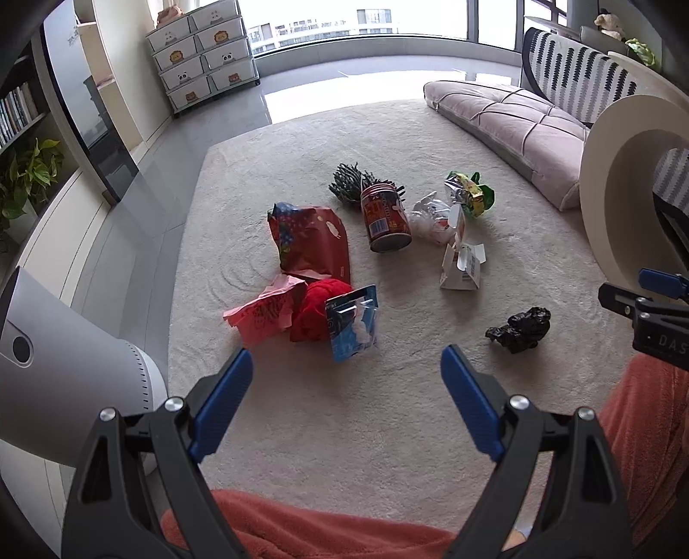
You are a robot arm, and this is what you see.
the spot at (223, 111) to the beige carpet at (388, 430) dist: 1545 mm.
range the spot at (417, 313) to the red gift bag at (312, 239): 176 mm.
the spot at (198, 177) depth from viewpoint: 666 mm.
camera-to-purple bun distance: Purple bun not found.
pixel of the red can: (386, 217)
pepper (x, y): Not in this picture.
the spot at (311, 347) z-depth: 332 mm.
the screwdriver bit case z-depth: No screwdriver bit case visible.
